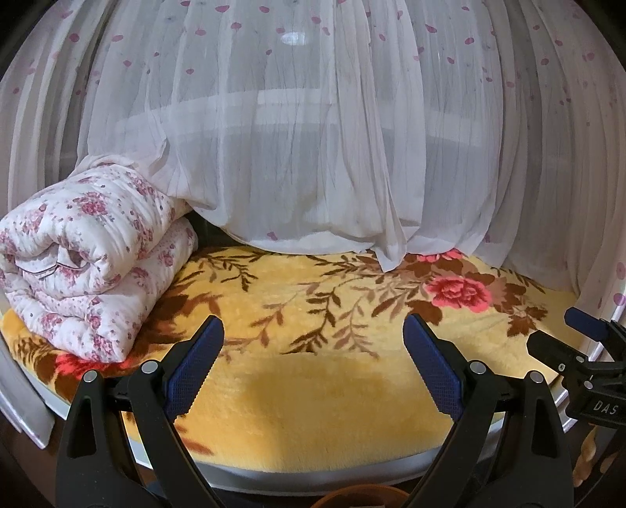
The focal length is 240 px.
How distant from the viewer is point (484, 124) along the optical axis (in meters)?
0.602

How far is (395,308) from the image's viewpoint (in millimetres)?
498

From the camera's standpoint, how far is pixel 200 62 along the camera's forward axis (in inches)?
17.71

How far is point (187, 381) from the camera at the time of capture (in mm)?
69

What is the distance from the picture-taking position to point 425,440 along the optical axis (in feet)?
0.692

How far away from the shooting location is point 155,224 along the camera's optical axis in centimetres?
44.5

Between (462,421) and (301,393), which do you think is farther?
(301,393)

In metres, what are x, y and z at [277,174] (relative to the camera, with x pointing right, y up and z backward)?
(-0.106, 0.230, -0.664)

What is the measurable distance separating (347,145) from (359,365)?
0.552m

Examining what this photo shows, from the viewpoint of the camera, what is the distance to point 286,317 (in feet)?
1.503

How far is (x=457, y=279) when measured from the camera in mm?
605

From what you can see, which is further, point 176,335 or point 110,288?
point 176,335

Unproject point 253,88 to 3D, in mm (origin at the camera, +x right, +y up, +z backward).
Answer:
(-172, 470, -545)

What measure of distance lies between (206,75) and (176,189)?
1.101ft

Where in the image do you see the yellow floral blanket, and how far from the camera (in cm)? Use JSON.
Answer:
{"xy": [313, 391], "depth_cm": 28.4}

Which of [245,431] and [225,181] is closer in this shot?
[245,431]

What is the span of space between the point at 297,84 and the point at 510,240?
859 millimetres

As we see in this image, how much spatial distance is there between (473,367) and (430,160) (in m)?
0.780
